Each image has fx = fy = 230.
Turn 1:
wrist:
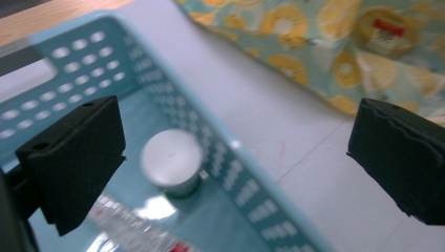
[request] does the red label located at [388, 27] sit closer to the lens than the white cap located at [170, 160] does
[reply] no
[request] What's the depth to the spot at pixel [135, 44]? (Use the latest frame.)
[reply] I'd estimate 175 mm.
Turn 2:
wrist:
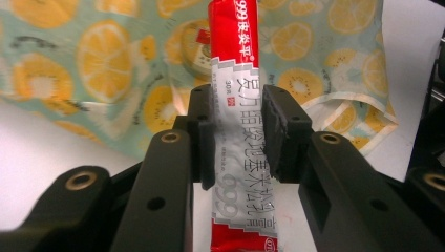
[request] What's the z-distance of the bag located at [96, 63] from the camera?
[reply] Estimated at 154 mm.
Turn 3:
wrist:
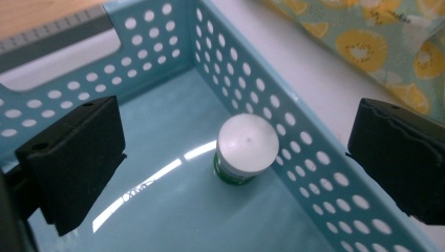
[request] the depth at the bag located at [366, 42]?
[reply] Depth: 212 mm.
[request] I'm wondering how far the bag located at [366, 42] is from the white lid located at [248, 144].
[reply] Roughly 162 mm in a straight line.
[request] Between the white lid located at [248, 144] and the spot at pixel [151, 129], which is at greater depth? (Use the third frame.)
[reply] The more distant is the spot at pixel [151, 129].
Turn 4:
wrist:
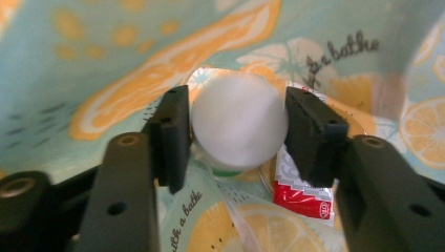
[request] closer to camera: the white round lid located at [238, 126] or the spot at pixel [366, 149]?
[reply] It looks like the spot at pixel [366, 149] is nearer.
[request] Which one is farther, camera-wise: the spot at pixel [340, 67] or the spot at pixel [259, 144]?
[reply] The spot at pixel [340, 67].
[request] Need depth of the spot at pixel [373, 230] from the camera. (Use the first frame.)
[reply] Close to 191 mm.
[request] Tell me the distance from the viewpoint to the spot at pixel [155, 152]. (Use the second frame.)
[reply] The camera is 73 mm from the spot at pixel [155, 152].
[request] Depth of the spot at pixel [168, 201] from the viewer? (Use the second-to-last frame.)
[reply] Maybe 181 mm.
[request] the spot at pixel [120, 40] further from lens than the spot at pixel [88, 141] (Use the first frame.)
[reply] yes
